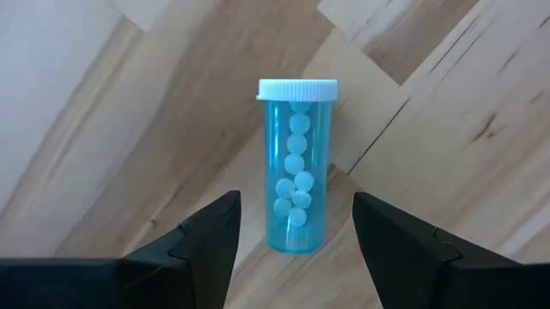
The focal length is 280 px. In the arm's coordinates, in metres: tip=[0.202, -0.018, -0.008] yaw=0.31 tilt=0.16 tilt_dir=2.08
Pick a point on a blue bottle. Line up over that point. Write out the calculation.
Blue bottle: at (301, 224)
Spot straight below the gripper: (302, 205)
Gap right in the picture ≈ -0.001 m
Gap up in the picture ≈ -0.005 m
Picture right, in the arm's axes = (cos(yaw), sin(yaw)) = (cos(0.31), sin(0.31)) = (0.952, 0.305)
Picture up, in the arm's axes = (-sin(yaw), cos(yaw)) = (-0.305, 0.952)
Move = gap right × picture right + gap up × picture up = -0.001 × (0.952, 0.305) + (-0.005) × (-0.305, 0.952) = (0.001, -0.005) m
New position = tip + move = (0.202, -0.018) + (0.001, -0.005) = (0.203, -0.023) m
Length of the move = √(0.001² + (-0.005)²) = 0.005 m
Already lined up (within 0.02 m)? 0.005 < 0.02, so yes
